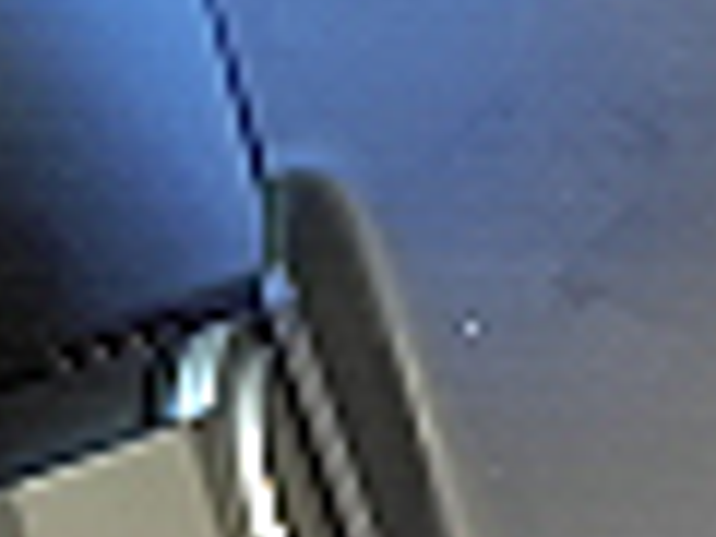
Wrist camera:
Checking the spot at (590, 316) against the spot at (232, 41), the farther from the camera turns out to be the spot at (232, 41).
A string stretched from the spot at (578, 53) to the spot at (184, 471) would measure 204mm.
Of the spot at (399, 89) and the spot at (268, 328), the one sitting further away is the spot at (399, 89).
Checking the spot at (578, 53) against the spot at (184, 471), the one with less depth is the spot at (184, 471).
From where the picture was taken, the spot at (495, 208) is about 390mm away.
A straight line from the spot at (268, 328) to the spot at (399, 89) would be 115mm long.
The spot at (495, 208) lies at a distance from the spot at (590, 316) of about 50mm.
